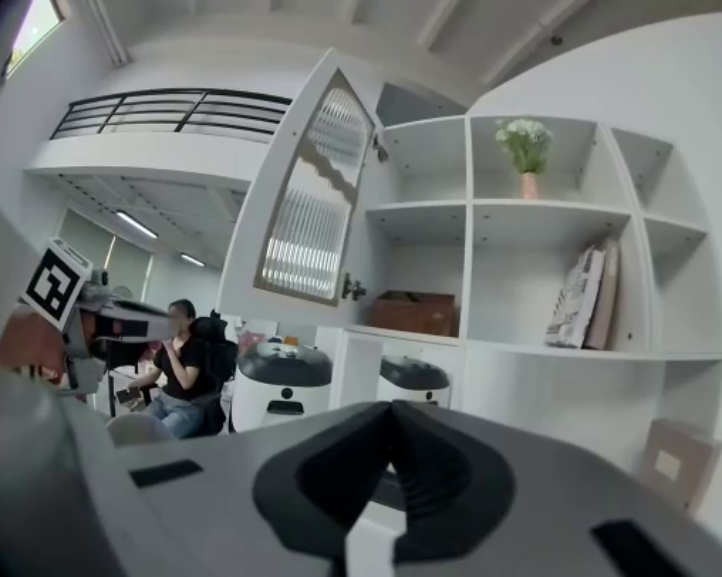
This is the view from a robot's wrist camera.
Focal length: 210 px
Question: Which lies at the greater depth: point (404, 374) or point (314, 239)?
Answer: point (404, 374)

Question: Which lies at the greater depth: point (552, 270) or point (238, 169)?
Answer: point (238, 169)

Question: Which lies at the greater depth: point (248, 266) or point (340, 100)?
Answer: point (340, 100)

